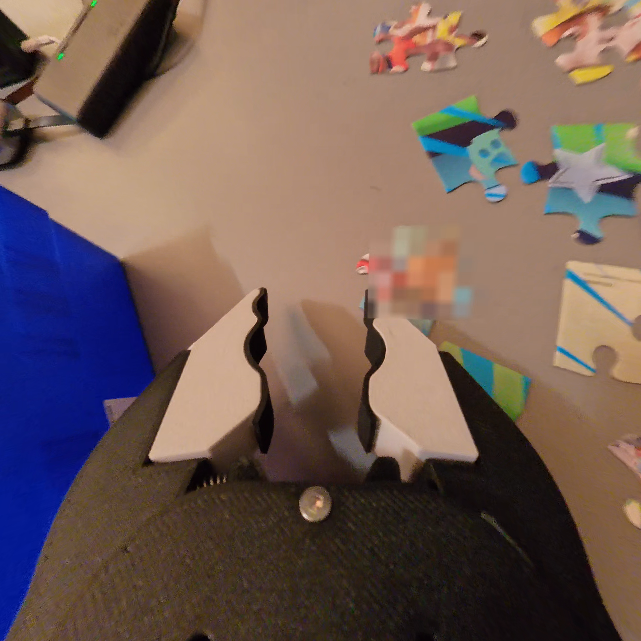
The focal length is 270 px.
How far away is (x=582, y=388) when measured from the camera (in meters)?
0.137

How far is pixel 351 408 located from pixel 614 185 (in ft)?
0.636

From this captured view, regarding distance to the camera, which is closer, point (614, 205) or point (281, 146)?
point (614, 205)

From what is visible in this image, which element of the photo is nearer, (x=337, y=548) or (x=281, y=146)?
(x=337, y=548)

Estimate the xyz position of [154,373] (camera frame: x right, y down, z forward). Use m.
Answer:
(-0.113, 0.036, 0.183)

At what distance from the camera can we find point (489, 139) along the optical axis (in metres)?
0.169

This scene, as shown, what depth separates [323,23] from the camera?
0.212m

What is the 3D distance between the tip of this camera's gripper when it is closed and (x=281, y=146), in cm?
12.6

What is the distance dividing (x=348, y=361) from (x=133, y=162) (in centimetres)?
23.9

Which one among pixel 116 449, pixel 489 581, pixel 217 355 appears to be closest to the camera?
pixel 489 581

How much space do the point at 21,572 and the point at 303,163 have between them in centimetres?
23.1

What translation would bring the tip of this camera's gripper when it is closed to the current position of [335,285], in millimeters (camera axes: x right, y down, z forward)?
(9, -8, 19)

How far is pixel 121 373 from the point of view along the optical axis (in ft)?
0.504

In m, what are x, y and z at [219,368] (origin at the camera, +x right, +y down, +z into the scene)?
(-0.032, 0.015, 0.086)

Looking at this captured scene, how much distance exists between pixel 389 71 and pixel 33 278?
252 millimetres

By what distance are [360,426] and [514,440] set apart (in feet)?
0.257

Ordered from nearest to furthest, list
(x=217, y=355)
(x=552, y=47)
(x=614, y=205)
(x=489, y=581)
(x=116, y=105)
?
(x=489, y=581) < (x=217, y=355) < (x=614, y=205) < (x=552, y=47) < (x=116, y=105)

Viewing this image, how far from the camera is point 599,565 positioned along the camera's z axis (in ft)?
0.404

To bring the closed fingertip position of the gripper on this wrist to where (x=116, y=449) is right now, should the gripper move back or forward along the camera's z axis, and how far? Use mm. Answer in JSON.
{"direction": "back", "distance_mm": 90}

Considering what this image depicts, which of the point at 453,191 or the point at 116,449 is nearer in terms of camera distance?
the point at 116,449

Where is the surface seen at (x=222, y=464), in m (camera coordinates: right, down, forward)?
(-0.023, 0.034, 0.064)

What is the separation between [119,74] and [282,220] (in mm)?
194

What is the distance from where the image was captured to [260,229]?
0.189m

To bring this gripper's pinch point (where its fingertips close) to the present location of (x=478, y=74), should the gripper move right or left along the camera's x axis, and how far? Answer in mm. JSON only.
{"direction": "right", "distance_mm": 105}

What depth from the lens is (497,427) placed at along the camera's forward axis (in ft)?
0.224

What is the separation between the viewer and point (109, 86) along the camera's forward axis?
218 millimetres

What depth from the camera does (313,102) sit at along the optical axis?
200 millimetres
